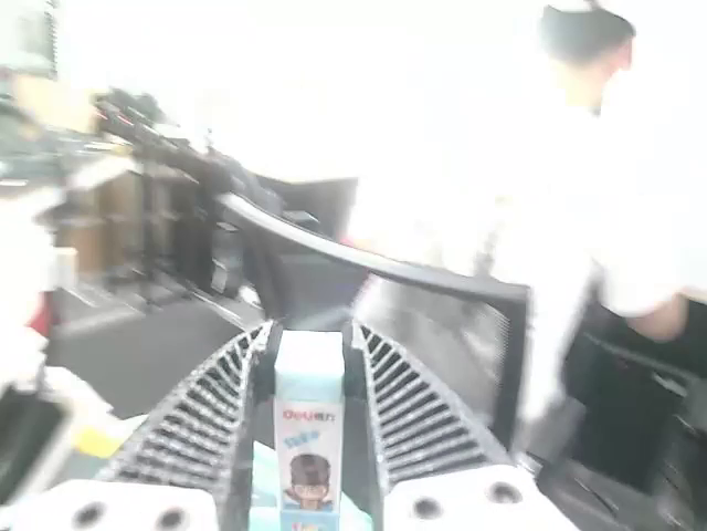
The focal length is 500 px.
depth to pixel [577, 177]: 79.4 centimetres
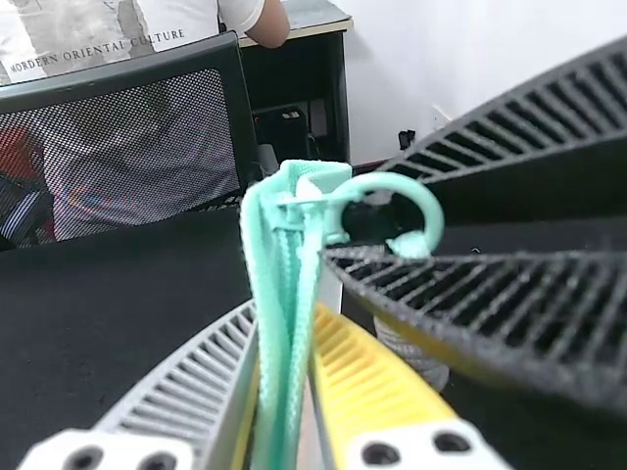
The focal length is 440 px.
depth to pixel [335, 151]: 167.1 centimetres
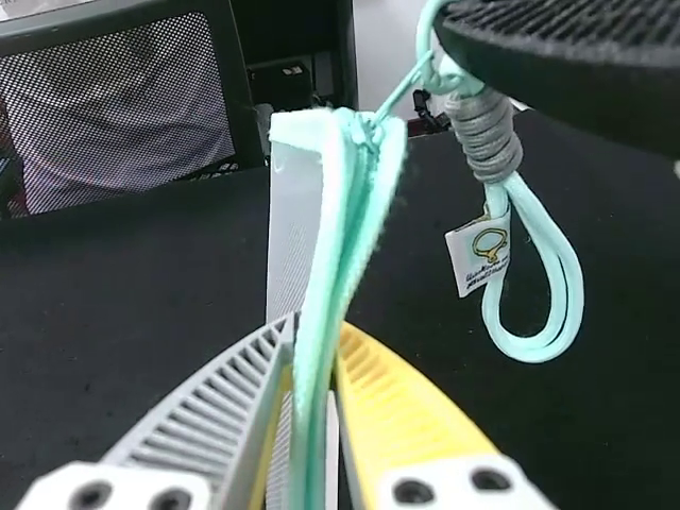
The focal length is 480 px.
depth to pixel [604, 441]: 27.7 centimetres
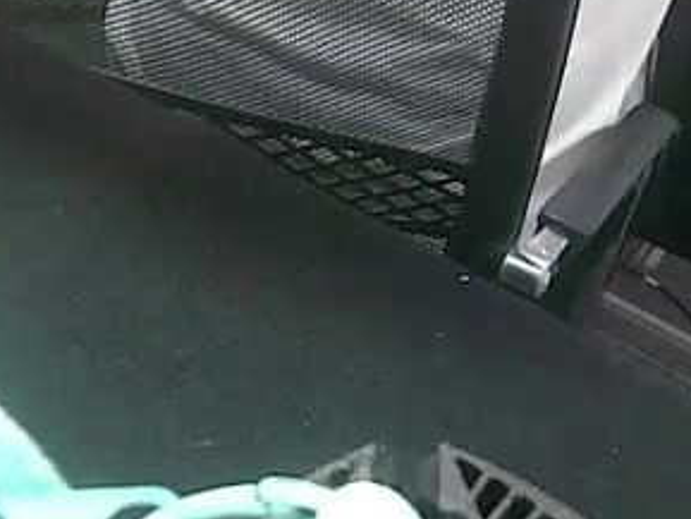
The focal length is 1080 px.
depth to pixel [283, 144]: 71.4 centimetres
